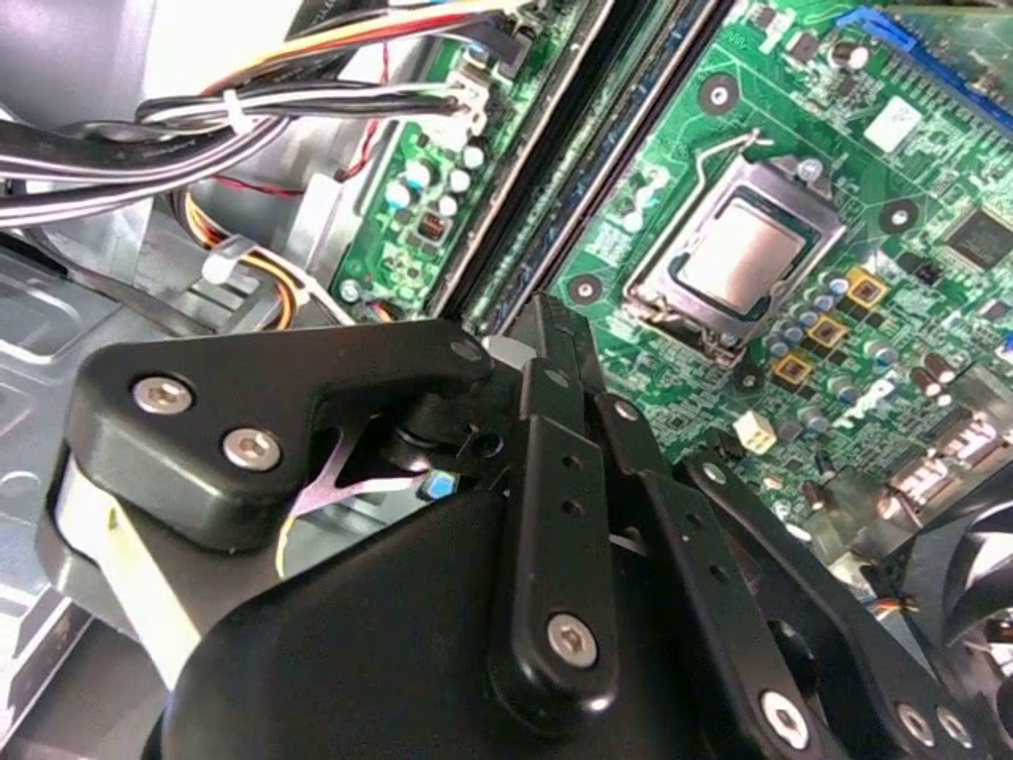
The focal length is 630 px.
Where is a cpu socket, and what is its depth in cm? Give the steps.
Location: (719, 273)
Endpoints: (670, 335), (796, 179)
Span in the image = sqrt((796 - 670)^2 + (335 - 179)^2) = 201 px
Real span: about 6.6 cm
Depth = focal length * real span / span in the image = 630 * 6.6 / 201 = 20.7 cm
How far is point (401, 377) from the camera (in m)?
0.103
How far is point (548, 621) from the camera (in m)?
0.066
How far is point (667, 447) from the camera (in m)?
0.262
